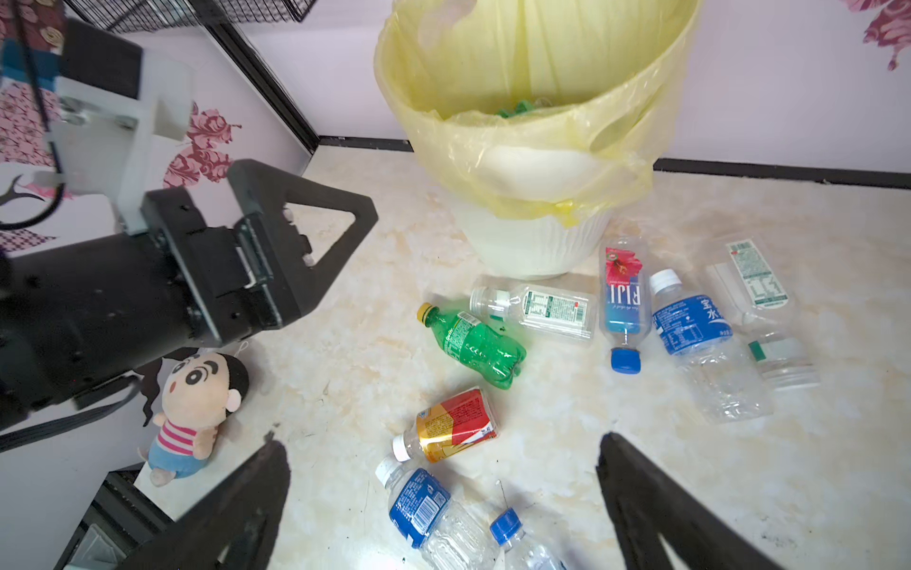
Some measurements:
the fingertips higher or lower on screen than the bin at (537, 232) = Lower
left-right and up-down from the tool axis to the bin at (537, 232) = Right by 0.107 meters and down by 0.033 meters
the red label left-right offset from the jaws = Right by 0.025 meters
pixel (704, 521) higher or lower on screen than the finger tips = Lower
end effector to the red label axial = 0.201 meters
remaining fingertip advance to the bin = 0.265 meters
